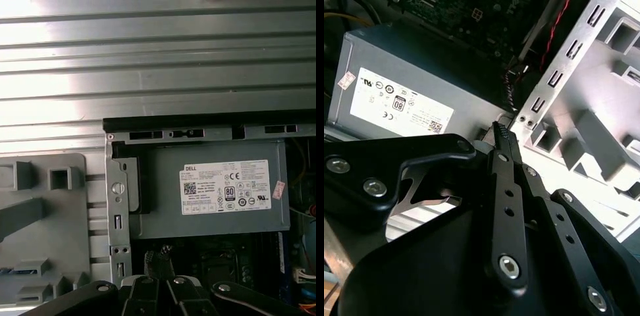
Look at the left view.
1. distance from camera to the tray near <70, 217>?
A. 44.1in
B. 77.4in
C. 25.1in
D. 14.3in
D
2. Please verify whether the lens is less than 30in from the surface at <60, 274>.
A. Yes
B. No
A
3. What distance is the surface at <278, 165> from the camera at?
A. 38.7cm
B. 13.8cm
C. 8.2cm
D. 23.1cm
D
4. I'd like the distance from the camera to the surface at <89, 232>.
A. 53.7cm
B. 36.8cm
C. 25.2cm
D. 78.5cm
B
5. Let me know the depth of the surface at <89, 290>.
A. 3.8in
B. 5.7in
A
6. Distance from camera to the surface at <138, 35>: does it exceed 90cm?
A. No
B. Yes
A
